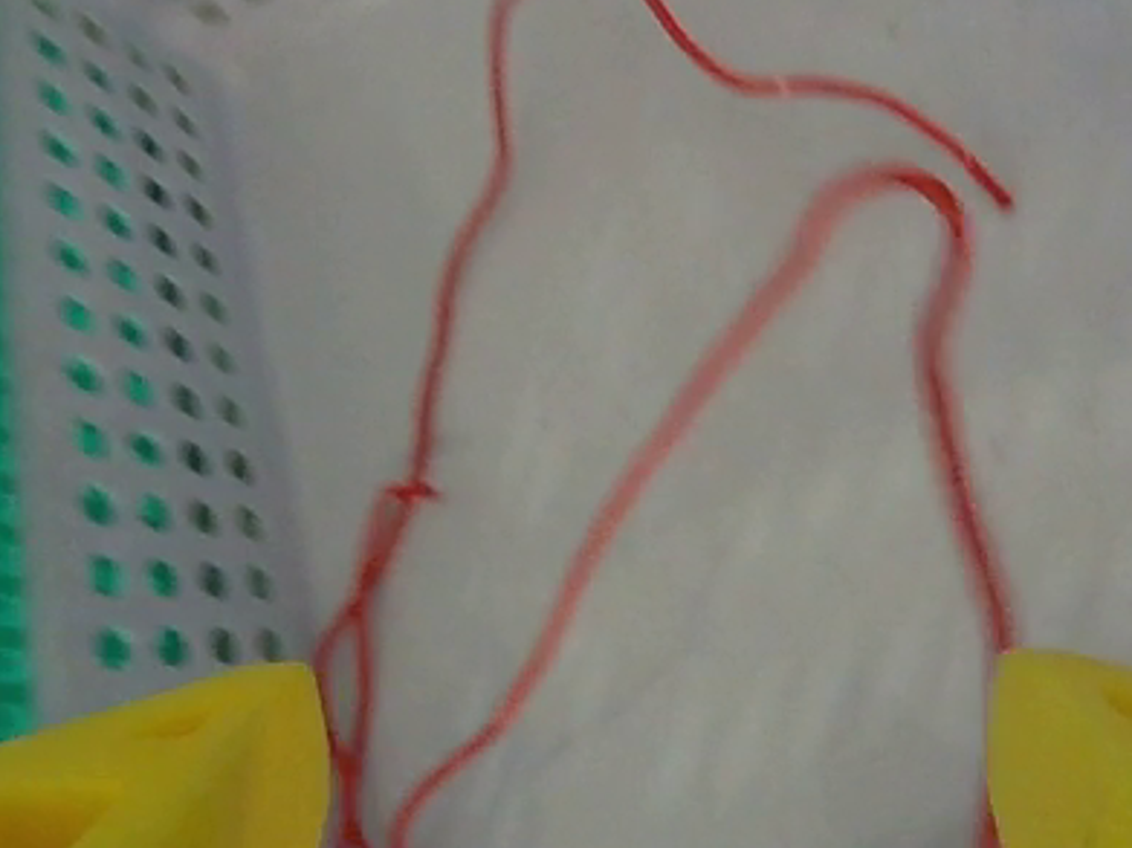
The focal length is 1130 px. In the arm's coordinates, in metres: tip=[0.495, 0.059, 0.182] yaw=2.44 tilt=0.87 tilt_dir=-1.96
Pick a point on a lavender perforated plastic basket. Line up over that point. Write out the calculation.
Lavender perforated plastic basket: at (120, 345)
Where the gripper would land: (917, 718)
Error right in the picture ≈ -0.160 m
Error up in the picture ≈ 0.082 m
Picture right, in the arm's axes = (cos(yaw), sin(yaw)) = (cos(2.44), sin(2.44)) = (-0.764, 0.645)
Picture up, in the arm's axes = (-sin(yaw), cos(yaw)) = (-0.645, -0.764)
Move = error right · picture right + error up · picture up = -0.160 · (-0.764, 0.645) + 0.082 · (-0.645, -0.764) = (0.069, -0.166) m
New position = tip + move = (0.495, 0.059) + (0.069, -0.166) = (0.564, -0.107) m
Length of the move = √(0.069² + (-0.166)²) = 0.180 m
Lined up before moving (within 0.02 m)? 0.180 ≥ 0.02, so no
